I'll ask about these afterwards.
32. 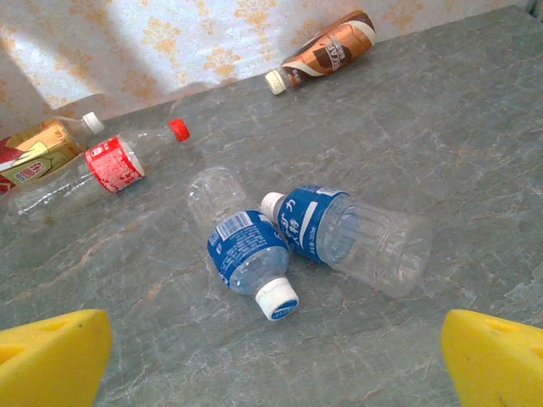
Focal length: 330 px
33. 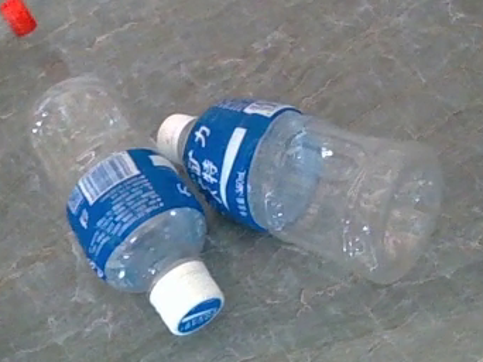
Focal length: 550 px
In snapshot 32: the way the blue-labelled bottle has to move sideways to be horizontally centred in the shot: left.
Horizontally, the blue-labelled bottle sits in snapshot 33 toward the left.
